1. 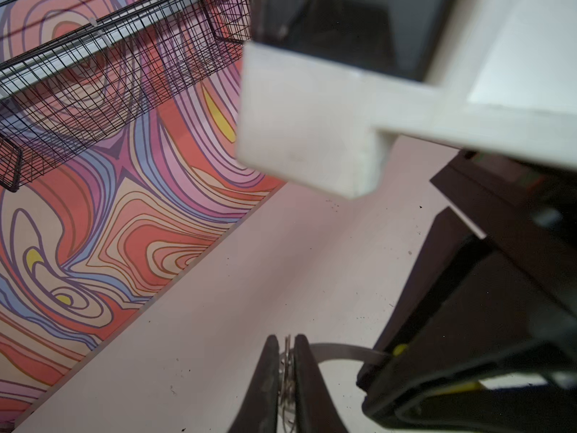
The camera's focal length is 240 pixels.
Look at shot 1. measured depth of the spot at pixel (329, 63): 3.8 centimetres
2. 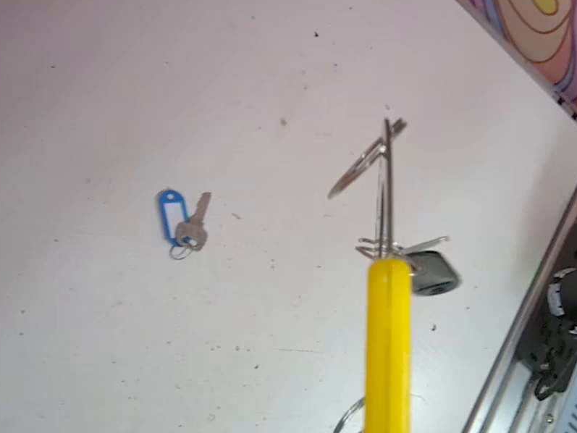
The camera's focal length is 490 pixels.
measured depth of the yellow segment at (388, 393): 5.8 centimetres
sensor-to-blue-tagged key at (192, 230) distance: 45.5 centimetres
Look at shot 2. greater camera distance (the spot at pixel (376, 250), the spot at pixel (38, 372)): the spot at pixel (376, 250)
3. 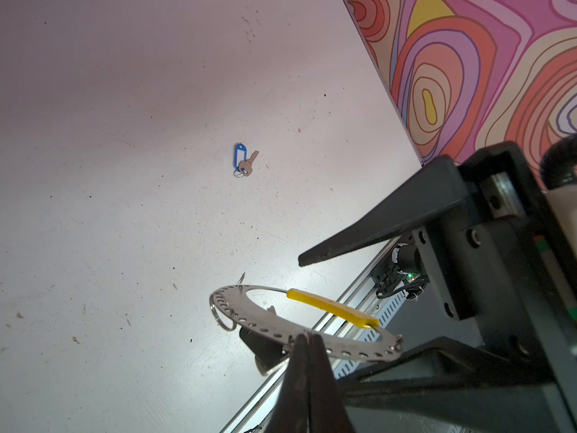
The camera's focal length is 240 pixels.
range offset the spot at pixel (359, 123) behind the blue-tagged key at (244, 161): 13.4 centimetres
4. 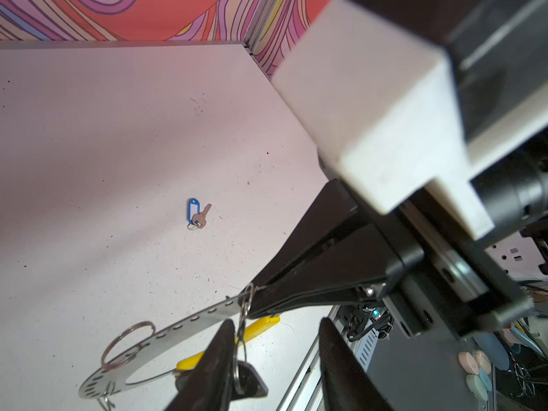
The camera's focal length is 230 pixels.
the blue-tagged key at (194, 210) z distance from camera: 43.7 centimetres
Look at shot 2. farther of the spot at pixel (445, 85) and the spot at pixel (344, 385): the spot at pixel (445, 85)
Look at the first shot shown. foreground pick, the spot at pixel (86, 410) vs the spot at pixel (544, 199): the spot at pixel (544, 199)
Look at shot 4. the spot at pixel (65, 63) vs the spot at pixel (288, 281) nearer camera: the spot at pixel (288, 281)
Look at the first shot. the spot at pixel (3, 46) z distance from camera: 33.1 centimetres
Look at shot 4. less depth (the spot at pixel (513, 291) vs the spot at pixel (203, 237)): the spot at pixel (513, 291)
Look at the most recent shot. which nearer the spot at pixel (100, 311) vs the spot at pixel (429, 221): the spot at pixel (429, 221)
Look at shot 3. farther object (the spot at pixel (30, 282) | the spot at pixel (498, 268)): the spot at pixel (30, 282)
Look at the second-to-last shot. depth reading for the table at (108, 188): 37.0 centimetres
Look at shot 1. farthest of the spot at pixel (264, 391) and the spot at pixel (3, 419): the spot at pixel (3, 419)
